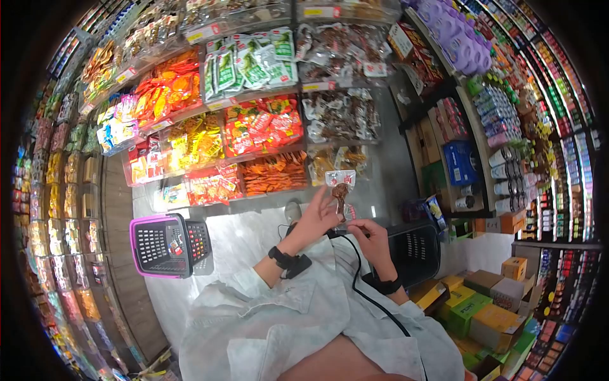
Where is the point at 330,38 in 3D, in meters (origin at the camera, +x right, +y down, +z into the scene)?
(0.056, -0.436, 0.415)

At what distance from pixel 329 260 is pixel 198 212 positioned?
133.3cm

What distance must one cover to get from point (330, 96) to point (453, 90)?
0.926 m

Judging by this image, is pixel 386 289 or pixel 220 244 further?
pixel 220 244

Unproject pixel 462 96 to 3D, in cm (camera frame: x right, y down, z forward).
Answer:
(84.4, -55.1, 73.8)

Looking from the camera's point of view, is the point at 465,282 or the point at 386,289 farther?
the point at 465,282

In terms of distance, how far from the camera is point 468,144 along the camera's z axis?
909 mm

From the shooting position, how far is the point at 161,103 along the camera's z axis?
1.479ft

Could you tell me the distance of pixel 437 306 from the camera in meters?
1.115

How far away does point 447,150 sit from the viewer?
39.54 inches

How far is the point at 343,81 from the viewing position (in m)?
0.531

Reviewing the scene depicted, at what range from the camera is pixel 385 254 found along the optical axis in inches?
16.44

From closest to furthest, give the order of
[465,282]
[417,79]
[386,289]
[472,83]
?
1. [386,289]
2. [472,83]
3. [417,79]
4. [465,282]

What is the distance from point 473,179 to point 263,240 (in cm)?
156.6

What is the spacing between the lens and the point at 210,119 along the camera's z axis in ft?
2.219

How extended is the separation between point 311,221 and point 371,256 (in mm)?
165

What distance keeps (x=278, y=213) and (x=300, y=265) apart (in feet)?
3.425

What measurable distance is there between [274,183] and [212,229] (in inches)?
36.07

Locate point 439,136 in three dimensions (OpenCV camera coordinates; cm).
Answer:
(85.0, -39.0, 104.8)

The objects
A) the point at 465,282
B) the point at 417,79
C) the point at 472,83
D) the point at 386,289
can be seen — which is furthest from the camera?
the point at 465,282

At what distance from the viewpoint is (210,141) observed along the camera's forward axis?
67.7 centimetres

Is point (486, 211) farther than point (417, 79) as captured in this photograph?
No

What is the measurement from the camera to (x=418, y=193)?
4.853 ft
